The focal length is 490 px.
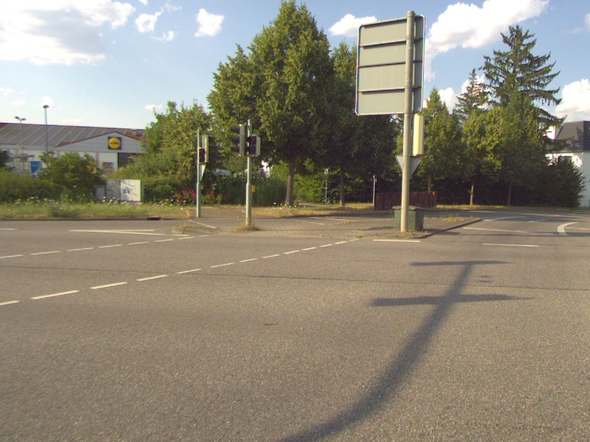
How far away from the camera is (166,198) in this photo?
1078 inches

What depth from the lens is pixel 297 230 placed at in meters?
14.8

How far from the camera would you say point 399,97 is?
1435 cm

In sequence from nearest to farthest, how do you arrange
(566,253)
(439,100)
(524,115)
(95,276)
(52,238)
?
(95,276) → (566,253) → (52,238) → (439,100) → (524,115)

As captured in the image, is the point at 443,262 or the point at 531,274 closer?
the point at 531,274

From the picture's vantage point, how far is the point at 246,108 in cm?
2176

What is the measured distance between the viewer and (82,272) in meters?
8.29

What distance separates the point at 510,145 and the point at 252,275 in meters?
39.5

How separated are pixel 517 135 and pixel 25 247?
38537 mm

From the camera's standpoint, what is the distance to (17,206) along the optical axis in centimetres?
1881

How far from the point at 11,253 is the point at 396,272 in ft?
24.7

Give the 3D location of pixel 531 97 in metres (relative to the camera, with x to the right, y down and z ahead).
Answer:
(20.77, -10.50, 40.27)

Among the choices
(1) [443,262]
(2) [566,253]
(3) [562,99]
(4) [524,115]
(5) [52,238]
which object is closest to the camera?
(1) [443,262]

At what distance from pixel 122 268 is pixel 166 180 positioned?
20248 mm

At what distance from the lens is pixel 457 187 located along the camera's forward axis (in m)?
41.4

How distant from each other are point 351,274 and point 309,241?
448 cm

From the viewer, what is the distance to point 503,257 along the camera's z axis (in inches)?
386

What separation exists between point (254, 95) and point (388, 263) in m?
15.7

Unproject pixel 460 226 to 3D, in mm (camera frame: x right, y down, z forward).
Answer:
(6002, 201, 17115)

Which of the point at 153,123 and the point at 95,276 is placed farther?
the point at 153,123

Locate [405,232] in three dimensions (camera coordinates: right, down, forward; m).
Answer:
(3.10, 0.33, 13.35)

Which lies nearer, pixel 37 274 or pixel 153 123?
pixel 37 274

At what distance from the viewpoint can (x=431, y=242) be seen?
1199cm
